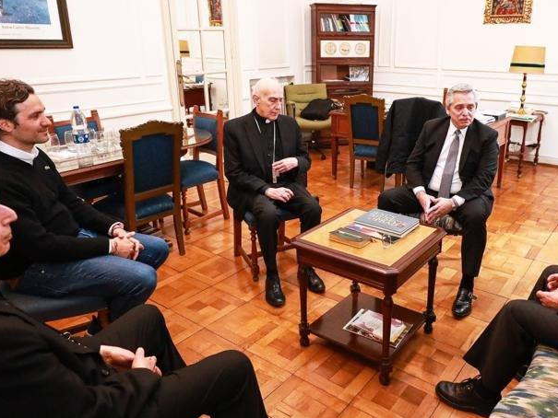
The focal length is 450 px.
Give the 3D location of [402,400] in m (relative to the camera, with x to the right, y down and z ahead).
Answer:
(0.52, 0.79, 1.86)

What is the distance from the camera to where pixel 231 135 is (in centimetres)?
278

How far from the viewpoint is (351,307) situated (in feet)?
7.60

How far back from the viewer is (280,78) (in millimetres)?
5889

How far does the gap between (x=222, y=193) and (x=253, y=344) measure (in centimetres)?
183

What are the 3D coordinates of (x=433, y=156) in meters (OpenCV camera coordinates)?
(0.94, -0.32, 2.65)

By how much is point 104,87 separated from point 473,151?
129 inches

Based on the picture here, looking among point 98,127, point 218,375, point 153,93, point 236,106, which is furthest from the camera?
point 236,106

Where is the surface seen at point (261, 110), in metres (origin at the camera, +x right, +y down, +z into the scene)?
(-0.10, -0.60, 2.74)

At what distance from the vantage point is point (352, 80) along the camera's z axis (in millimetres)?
5987

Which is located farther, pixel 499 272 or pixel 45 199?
pixel 499 272

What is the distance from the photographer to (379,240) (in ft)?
6.65

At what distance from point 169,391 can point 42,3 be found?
3.64m

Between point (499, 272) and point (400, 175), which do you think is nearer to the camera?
point (499, 272)

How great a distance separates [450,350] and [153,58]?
3810 mm

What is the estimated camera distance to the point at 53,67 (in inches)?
153

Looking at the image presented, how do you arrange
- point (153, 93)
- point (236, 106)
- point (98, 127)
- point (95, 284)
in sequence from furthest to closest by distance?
point (236, 106) > point (153, 93) > point (98, 127) > point (95, 284)

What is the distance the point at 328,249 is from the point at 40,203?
1188 millimetres

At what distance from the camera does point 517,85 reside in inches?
194

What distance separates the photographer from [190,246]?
3379 mm

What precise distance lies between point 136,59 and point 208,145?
4.18 ft

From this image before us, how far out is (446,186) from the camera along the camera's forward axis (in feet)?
8.53

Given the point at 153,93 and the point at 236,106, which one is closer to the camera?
the point at 153,93
